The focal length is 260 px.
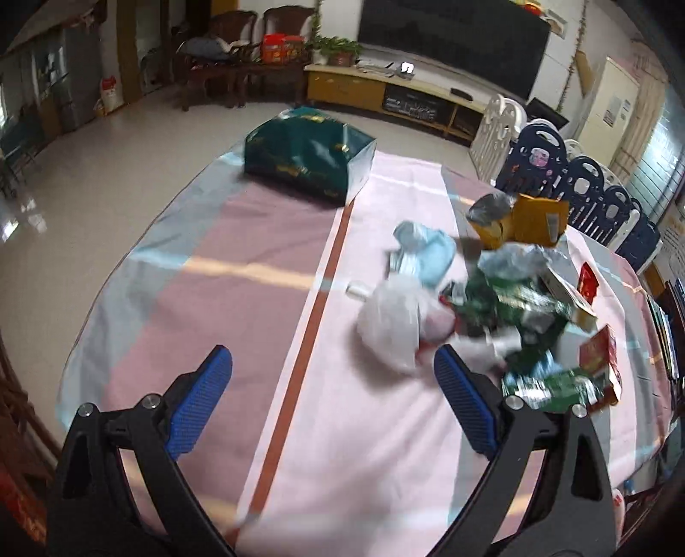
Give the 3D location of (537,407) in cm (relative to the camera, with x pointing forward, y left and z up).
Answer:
(13.9, -16.3, -10.4)

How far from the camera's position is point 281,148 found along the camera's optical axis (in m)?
0.293

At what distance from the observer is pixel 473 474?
0.458ft

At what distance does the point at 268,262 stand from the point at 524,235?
277 mm

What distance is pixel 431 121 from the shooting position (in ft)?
5.861

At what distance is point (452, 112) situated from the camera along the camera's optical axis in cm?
167.6

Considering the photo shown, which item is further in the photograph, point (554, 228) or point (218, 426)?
point (554, 228)

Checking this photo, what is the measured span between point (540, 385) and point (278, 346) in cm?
22.3

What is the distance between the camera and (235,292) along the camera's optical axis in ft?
0.733

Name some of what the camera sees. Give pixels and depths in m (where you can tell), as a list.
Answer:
- yellow box [537, 219]: 0.215 m
- dark green gift box [308, 154]: 0.284 m
- white plastic bag [392, 324]: 0.173 m
- red carton [597, 349]
- blue wrapper [428, 253]: 0.234 m

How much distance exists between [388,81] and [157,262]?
210.7 cm

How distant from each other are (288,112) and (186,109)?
2516 mm

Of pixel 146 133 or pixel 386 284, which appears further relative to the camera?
pixel 146 133

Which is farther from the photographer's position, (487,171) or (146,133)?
(146,133)

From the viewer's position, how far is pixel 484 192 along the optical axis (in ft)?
1.318

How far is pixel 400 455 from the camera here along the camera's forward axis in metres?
0.150

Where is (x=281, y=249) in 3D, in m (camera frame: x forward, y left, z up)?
(0.260, 0.050, 0.026)

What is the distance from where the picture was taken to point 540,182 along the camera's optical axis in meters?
1.096
